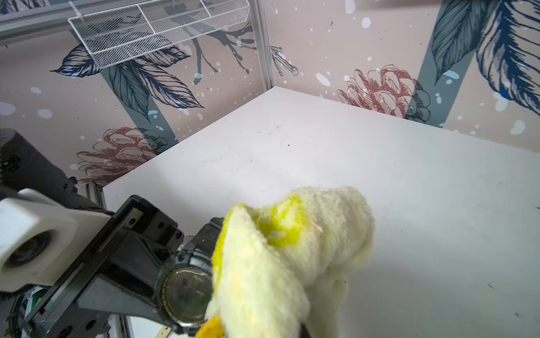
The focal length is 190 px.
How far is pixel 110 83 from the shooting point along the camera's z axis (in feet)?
1.732

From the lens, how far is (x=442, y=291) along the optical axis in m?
0.251

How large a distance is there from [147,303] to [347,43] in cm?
68.3

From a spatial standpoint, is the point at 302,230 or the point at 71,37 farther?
the point at 71,37

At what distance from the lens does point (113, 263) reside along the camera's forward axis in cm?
14.6

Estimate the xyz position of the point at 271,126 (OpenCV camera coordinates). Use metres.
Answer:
(0.011, -0.120, 0.611)

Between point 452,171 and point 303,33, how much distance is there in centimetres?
56.4

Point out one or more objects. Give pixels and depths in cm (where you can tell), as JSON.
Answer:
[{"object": "yellow-and-white cloth", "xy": [291, 248]}, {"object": "held watch", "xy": [179, 259], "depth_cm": 12.5}]

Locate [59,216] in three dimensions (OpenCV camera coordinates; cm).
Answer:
(-11.2, 2.5, 10.1)

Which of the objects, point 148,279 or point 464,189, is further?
point 464,189

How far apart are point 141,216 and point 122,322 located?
0.250m

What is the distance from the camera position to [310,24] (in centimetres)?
61.0

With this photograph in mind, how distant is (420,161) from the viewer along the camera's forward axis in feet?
1.331

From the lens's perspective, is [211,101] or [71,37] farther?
[211,101]

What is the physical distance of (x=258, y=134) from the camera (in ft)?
1.951

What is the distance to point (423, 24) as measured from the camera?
1.390 ft

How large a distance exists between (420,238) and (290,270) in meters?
0.344

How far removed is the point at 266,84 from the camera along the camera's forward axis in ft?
2.851
